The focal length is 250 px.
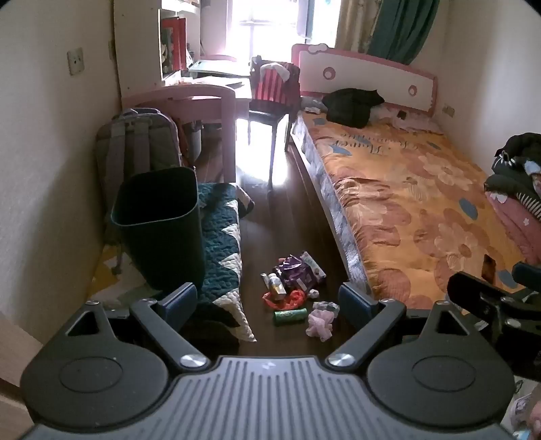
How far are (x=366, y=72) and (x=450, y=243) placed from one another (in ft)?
5.44

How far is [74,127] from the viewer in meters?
0.61

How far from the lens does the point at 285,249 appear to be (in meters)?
1.37

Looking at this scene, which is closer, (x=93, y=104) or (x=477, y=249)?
(x=93, y=104)

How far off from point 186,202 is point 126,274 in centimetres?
32.7

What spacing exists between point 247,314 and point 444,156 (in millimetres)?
1765

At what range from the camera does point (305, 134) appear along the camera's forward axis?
5.314 ft

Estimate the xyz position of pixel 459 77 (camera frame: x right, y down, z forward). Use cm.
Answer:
(178.9, -137.2, 153.7)

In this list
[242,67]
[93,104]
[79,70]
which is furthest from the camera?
[242,67]

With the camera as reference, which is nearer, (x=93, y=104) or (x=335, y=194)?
(x=93, y=104)

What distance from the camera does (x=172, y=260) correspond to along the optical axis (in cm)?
63.5

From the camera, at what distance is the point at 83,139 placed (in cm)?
66.6

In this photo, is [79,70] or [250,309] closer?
[79,70]

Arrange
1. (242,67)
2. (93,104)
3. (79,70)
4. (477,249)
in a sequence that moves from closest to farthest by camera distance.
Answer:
(79,70)
(93,104)
(477,249)
(242,67)

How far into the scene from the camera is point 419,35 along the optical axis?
1520 mm

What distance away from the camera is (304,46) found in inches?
65.68

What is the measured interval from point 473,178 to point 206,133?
7.123 feet

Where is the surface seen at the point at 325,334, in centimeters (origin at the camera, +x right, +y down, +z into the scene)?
(24.8, 44.2, 97.1)

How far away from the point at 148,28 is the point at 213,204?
788 mm

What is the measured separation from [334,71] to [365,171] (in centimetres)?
113.9

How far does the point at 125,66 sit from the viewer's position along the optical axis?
0.79 metres

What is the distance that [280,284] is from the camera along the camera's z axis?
3.786 feet

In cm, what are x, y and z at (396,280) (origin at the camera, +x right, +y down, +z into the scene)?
(44.3, 17.9, 77.2)
